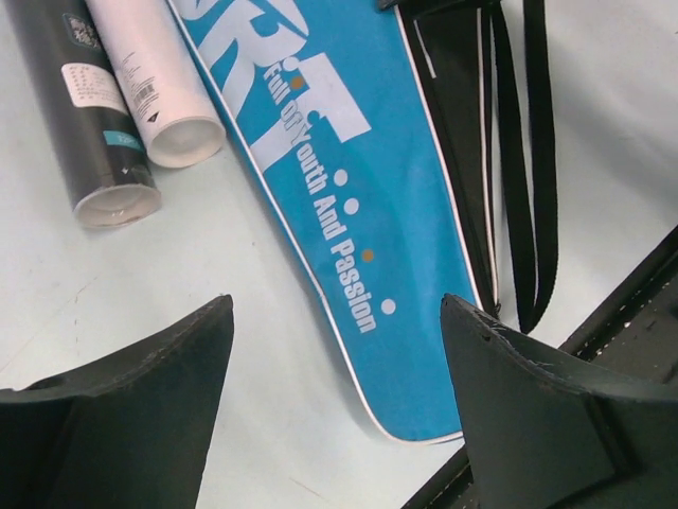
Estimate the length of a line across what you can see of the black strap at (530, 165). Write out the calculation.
Physical size ≈ 4.6 cm
Edges: (501, 168), (554, 164)
Size in the image = √((554 - 501)² + (168 - 164)²) = 53 px
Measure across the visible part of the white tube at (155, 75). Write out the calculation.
Physical size ≈ 6.1 cm
Edges: (122, 89), (192, 61)
Size in the image = √((192 - 122)² + (89 - 61)²) = 75 px
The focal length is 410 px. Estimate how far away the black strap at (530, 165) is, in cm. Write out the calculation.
Depth = focal length × physical size / size in the image = 410 × 4.6 / 53 = 35.6 cm
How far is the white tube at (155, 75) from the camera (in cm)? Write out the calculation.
Depth = focal length × physical size / size in the image = 410 × 6.1 / 75 = 33.3 cm
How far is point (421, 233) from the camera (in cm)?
28.5
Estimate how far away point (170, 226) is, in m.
0.36
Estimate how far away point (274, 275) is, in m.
0.35
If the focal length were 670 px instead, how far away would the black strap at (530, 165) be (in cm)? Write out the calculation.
Depth = focal length × physical size / size in the image = 670 × 4.6 / 53 = 58.2 cm
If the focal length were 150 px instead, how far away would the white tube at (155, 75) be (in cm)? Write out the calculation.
Depth = focal length × physical size / size in the image = 150 × 6.1 / 75 = 12.2 cm
